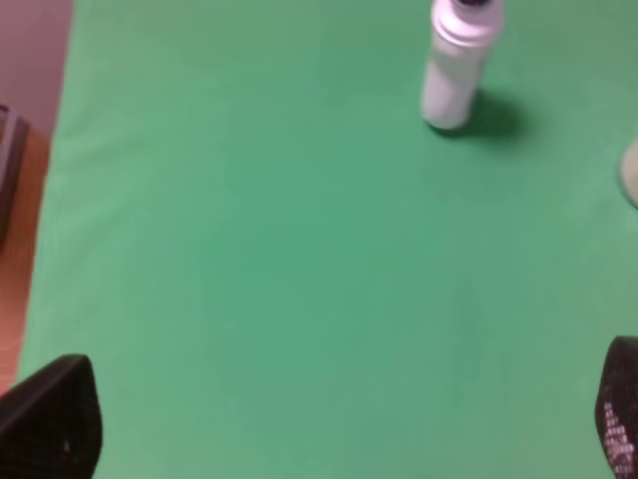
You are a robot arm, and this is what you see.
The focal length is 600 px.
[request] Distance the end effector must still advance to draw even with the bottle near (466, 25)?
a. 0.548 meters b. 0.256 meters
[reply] b. 0.256 meters
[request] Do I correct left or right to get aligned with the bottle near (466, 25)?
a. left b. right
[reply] b. right
